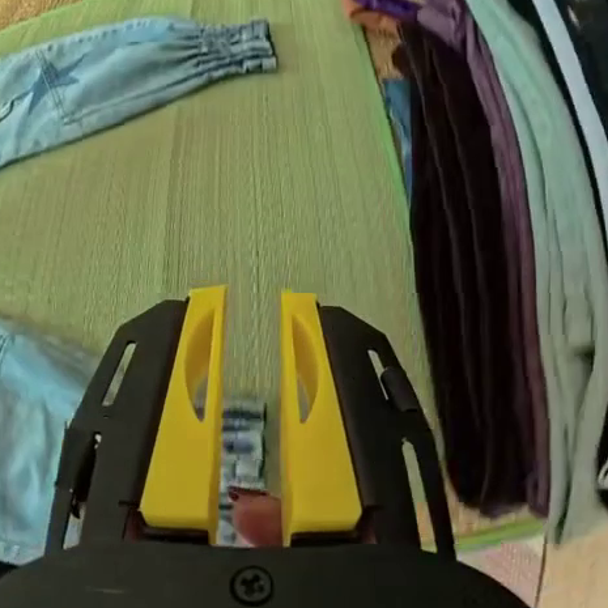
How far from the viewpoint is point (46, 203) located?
0.737ft

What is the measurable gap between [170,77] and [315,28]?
0.137 meters

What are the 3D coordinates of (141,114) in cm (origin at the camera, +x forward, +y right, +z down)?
(24.5, -12.4, -15.0)

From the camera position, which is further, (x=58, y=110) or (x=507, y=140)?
(x=58, y=110)

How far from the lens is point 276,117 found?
9.69 inches

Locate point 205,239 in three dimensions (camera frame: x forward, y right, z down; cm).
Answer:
(22.0, -6.1, -4.0)

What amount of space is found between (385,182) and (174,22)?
0.247m

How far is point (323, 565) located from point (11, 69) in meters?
0.474

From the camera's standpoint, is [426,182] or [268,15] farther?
[268,15]

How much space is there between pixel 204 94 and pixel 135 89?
61mm

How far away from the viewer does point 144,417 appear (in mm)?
69

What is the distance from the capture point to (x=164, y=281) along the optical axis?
212 millimetres

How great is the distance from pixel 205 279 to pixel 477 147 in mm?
170

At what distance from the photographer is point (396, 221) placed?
228 mm

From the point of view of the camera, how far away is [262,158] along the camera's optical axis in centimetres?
23.7

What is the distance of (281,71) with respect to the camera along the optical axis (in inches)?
10.14

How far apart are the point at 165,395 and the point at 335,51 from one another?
1.002 feet

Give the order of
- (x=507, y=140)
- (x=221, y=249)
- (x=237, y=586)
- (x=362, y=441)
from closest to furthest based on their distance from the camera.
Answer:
(x=237, y=586), (x=362, y=441), (x=507, y=140), (x=221, y=249)

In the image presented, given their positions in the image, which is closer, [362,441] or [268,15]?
[362,441]

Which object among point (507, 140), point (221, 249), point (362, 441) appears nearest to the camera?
point (362, 441)

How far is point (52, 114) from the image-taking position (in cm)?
24.3

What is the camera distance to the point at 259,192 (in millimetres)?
229

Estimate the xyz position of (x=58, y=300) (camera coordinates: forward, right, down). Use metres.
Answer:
(0.204, -0.160, -0.002)
